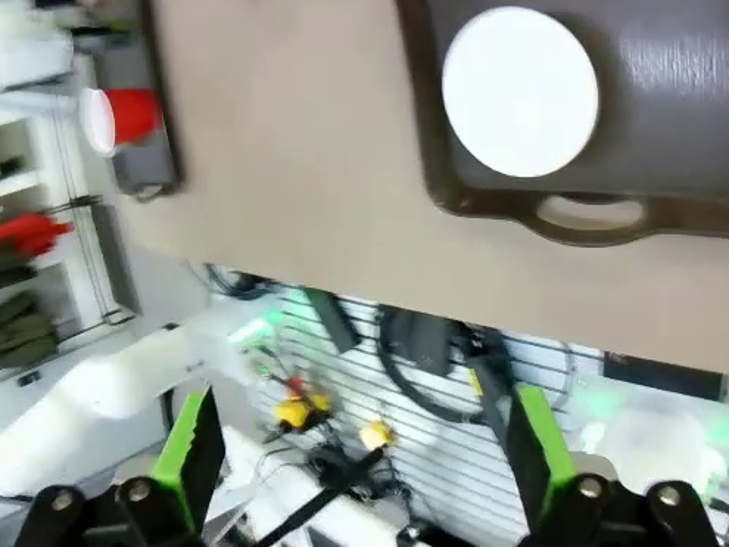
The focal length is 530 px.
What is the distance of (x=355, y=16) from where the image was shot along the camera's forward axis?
46.4 cm

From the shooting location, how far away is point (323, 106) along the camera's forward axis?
539 millimetres

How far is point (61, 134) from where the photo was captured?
11.398 feet

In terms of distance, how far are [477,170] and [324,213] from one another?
21.6 cm

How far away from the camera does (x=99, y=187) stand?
3645 mm

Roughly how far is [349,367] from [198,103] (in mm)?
505

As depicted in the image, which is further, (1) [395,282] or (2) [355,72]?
(1) [395,282]

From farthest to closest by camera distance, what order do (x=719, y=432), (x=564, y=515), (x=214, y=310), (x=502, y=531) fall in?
1. (x=214, y=310)
2. (x=502, y=531)
3. (x=719, y=432)
4. (x=564, y=515)

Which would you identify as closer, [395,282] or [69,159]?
[395,282]

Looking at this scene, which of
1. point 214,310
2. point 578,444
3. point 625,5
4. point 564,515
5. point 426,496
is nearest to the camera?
point 564,515

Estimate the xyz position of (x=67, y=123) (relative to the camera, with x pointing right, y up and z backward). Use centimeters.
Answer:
(-223.8, 111.7, -348.7)

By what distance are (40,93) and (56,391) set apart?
3.34m

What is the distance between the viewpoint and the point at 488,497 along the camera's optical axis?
0.79 m

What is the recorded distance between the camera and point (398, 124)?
0.48m

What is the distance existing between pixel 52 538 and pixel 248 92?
24.05 inches

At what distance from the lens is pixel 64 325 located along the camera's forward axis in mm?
3895

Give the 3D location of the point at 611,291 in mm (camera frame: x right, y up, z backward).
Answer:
(194, -15, -390)

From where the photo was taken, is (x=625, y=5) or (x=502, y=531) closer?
(x=625, y=5)

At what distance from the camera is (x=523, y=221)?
1.310 feet

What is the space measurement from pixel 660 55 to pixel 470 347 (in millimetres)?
451

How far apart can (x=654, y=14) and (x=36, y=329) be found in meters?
4.30

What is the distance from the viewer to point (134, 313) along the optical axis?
13.288ft

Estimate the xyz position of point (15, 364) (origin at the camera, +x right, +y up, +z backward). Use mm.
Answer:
(-2597, -706, -3368)
